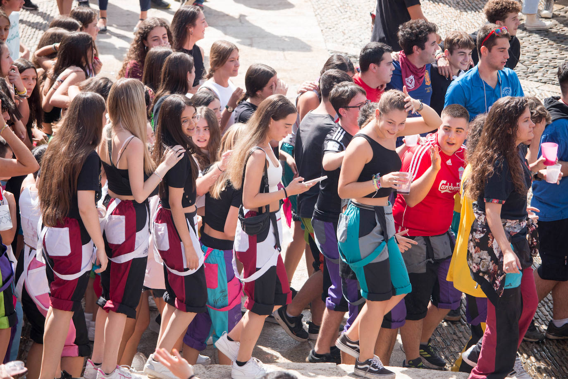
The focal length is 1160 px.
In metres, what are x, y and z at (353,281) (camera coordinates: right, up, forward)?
(0.46, -0.61, 7.72)

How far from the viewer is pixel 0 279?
22.6 feet

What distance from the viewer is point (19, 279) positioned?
7.67m

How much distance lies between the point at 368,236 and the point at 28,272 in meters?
2.20

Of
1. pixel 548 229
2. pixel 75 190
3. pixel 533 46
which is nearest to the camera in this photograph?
pixel 75 190

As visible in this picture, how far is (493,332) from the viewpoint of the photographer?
7.09m

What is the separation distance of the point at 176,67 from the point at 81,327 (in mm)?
2553

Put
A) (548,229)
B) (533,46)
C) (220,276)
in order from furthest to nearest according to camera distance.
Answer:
1. (533,46)
2. (548,229)
3. (220,276)

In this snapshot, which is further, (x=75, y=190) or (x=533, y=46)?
(x=533, y=46)

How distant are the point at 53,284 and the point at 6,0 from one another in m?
6.73

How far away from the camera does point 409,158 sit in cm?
811

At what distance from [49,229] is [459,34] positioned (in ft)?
17.6

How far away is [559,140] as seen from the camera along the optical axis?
29.2 feet

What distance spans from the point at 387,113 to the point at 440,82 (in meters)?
4.29

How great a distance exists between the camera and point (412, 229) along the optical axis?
8195 millimetres

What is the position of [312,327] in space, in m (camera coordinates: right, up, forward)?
(0.22, -1.10, 9.16)

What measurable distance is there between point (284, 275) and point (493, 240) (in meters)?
1.37

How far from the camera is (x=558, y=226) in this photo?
924cm

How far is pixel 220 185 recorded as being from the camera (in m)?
7.49

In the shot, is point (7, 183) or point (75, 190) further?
point (7, 183)

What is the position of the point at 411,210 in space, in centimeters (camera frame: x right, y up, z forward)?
(90, -15, 815)

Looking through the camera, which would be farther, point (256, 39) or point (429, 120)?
point (256, 39)

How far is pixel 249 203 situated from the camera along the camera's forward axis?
696cm
